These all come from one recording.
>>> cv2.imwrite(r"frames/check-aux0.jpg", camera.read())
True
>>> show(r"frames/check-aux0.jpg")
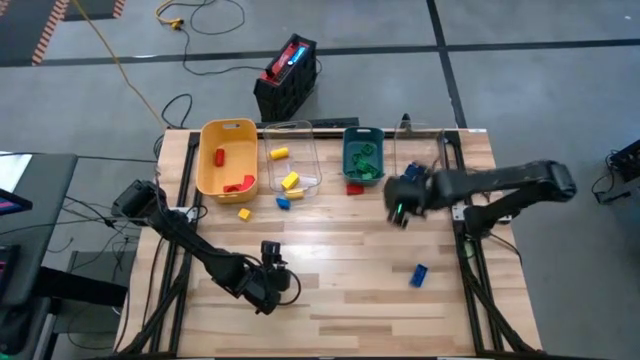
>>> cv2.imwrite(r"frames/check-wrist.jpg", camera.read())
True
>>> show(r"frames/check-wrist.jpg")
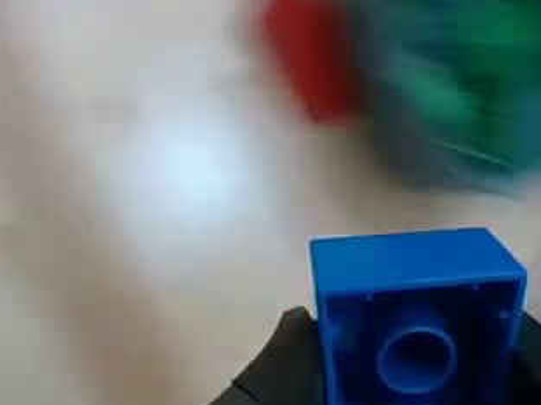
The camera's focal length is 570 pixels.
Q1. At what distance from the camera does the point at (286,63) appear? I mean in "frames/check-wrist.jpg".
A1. 0.275 meters

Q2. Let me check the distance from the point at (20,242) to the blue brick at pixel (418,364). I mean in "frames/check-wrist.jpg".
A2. 0.194 meters

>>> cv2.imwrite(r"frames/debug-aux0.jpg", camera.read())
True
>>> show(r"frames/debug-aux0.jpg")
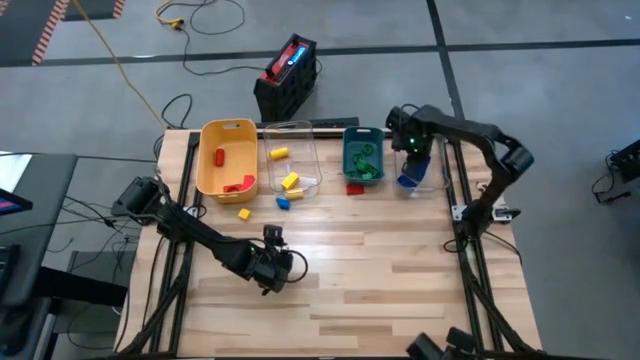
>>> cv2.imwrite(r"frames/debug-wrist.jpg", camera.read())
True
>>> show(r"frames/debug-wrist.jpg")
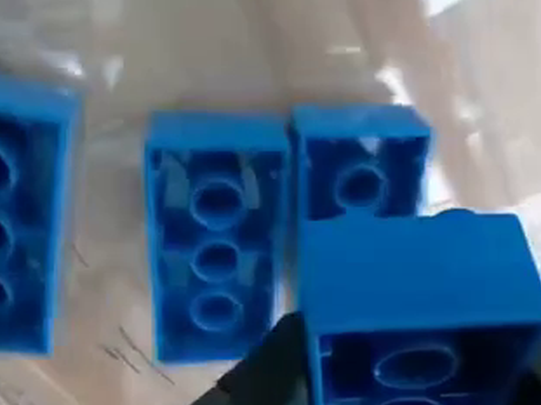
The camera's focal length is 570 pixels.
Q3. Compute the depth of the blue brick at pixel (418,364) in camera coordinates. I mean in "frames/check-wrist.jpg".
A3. 0.086 meters

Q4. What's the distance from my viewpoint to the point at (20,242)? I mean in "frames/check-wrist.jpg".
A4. 0.236 meters

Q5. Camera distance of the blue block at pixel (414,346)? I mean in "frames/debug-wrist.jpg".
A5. 0.073 meters

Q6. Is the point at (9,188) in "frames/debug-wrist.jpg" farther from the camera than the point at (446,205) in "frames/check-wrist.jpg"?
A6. No

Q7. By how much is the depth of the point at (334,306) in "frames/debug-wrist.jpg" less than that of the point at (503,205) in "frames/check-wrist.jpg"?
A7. 0.231 meters

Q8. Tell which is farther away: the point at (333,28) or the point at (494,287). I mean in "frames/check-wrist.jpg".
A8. The point at (333,28)

